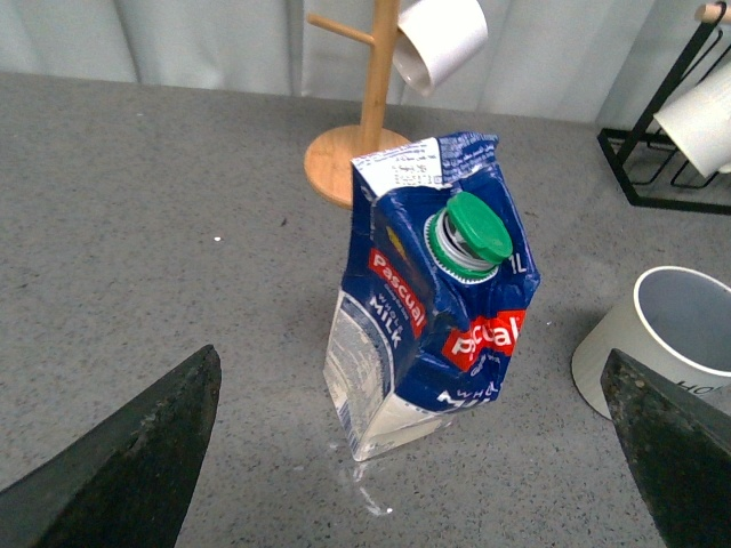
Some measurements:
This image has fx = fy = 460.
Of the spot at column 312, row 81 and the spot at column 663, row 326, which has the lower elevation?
The spot at column 312, row 81.

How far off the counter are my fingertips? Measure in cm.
21.4 cm.

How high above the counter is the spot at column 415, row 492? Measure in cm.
0.0 cm.

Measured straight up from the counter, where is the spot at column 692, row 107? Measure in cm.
11.1 cm.

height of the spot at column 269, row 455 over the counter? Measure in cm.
0.0 cm.

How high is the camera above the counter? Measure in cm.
30.4 cm.

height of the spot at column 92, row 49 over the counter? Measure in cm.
3.4 cm.

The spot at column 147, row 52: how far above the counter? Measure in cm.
3.3 cm.

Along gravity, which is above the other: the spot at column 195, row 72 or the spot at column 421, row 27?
The spot at column 421, row 27.

